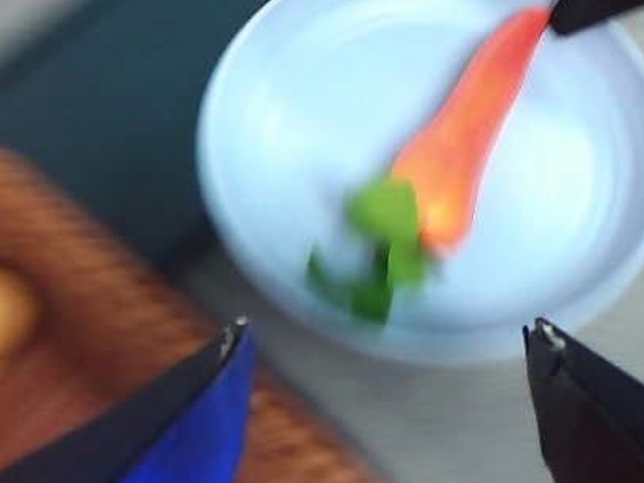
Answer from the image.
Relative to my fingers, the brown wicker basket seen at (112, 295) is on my left.
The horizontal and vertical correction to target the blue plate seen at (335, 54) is 0.031 metres to the left and 0.010 metres up.
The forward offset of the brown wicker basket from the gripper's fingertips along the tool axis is 0.158 metres.
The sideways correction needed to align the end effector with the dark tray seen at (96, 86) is 0.165 metres to the left.
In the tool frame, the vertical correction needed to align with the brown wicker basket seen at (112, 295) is 0.069 metres down.
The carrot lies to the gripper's right.
